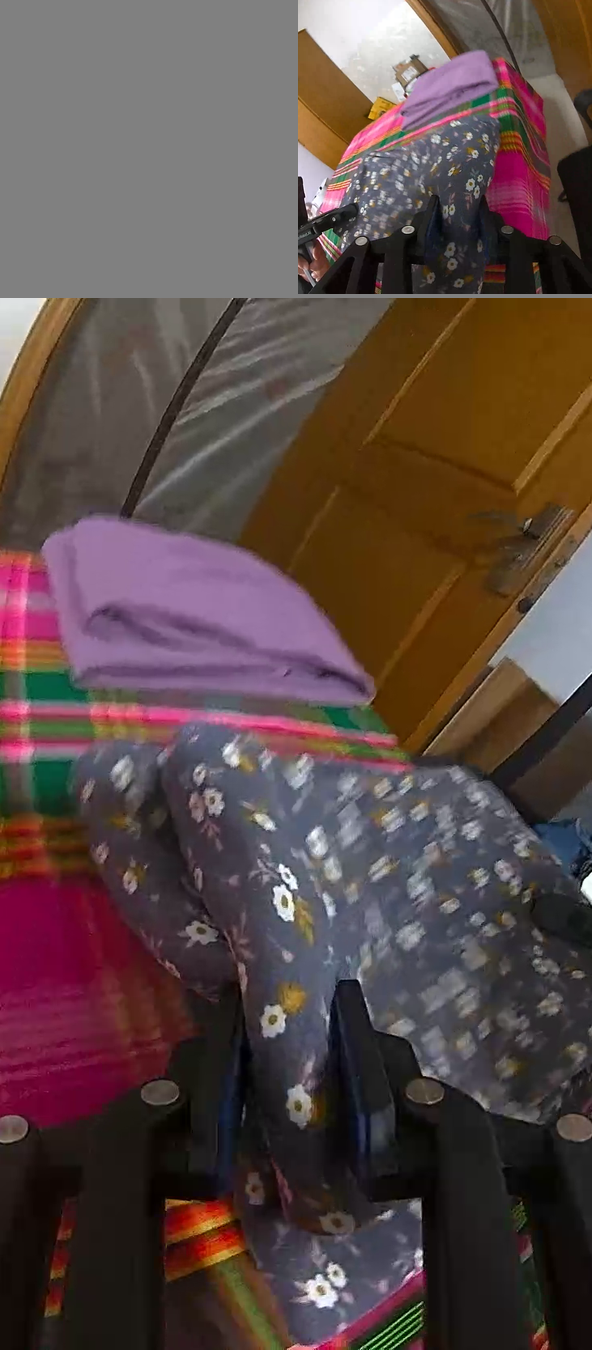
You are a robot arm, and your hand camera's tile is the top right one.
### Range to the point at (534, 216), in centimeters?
12.7

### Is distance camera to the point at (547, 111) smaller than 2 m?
yep

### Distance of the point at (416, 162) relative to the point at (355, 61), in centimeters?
157.0

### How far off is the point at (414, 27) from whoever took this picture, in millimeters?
938

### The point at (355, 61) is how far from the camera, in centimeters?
118.7

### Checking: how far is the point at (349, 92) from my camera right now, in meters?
1.325

